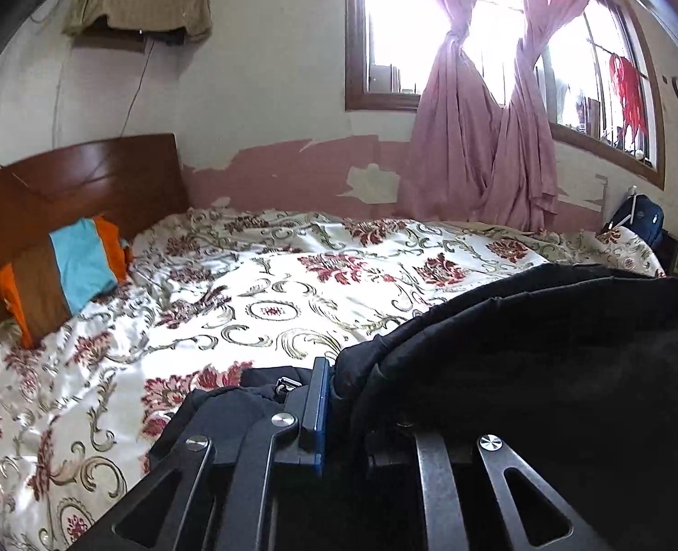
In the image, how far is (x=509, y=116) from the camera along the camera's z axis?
33.11 inches

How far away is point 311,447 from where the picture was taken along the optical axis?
2.63 inches

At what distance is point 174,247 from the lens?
93.8cm

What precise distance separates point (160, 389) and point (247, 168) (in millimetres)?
1189

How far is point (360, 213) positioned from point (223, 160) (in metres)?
0.722

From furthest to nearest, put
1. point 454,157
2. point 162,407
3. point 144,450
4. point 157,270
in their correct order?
point 454,157 → point 157,270 → point 162,407 → point 144,450

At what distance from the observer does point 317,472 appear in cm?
6.1

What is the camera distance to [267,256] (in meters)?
0.604

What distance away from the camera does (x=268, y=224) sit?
3.088ft

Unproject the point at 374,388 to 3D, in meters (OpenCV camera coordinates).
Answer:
(0.012, 0.036, 0.085)

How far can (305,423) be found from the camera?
0.074m

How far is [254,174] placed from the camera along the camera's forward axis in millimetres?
1215

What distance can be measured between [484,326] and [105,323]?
714mm

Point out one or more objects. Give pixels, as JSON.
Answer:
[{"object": "large black garment", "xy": [528, 365]}, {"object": "wooden headboard", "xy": [74, 178]}]

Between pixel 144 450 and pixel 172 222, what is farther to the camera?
pixel 172 222

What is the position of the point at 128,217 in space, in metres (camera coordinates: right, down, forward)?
(-0.871, -0.256, 0.906)

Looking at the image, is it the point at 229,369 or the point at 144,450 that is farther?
the point at 229,369

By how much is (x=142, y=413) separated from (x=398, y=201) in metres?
1.103
